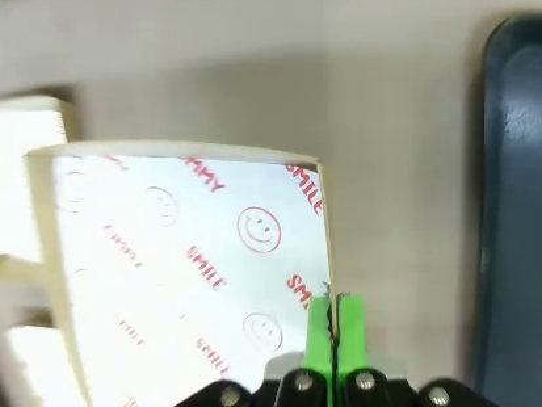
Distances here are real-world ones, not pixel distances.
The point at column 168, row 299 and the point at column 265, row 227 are 5 centimeters apart.
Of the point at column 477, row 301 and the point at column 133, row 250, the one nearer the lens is the point at column 133, row 250.
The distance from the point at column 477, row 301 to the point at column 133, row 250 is 25 centimeters.
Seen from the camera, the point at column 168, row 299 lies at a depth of 17 centimeters.
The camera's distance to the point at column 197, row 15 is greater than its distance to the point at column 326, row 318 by 16 centimeters.
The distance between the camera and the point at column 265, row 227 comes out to 15 centimeters.
